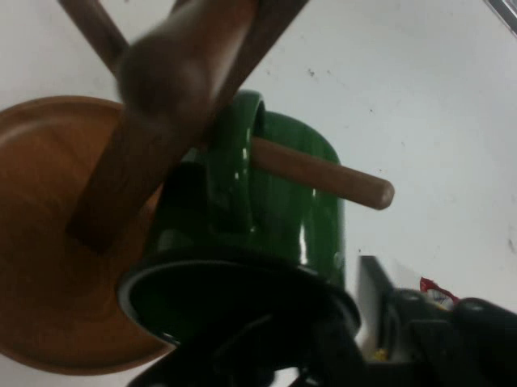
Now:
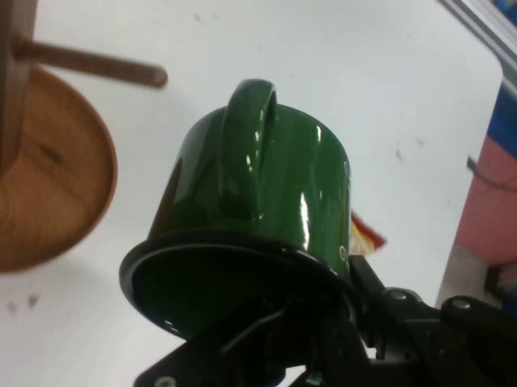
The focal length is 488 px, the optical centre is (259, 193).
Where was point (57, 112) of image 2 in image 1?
hidden
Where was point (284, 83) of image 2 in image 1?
[395, 154]
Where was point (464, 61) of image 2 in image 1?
out of view
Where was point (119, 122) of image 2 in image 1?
hidden
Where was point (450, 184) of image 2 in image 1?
out of view
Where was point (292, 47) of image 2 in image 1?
[404, 114]
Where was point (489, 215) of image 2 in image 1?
out of view
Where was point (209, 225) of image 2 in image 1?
moved
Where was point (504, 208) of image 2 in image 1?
out of view
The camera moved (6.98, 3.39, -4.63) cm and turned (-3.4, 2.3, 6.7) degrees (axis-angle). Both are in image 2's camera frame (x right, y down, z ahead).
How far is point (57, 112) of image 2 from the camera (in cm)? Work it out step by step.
Same point in image 1: hidden, so can't triangulate
Depth ≈ 33.6 cm
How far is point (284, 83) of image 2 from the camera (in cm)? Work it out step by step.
Same point in image 1: (395, 154)
Lens distortion: small
With the camera's turn undone = (395, 154) rotated by (3.4, -2.3, -6.7) degrees = (368, 111)
Parallax in x = 368 - 284 = 84 px
Pixels from centre = 368 - 259 = 109 px
Depth = (focal length × move right - pixels from centre × move ahead) / parallax = (488 × 6.98 - 109 × (-4.63)) / 84 = (3406.24 - (-504.67)) / 84 = 3910.91 / 84 = 46.6 cm
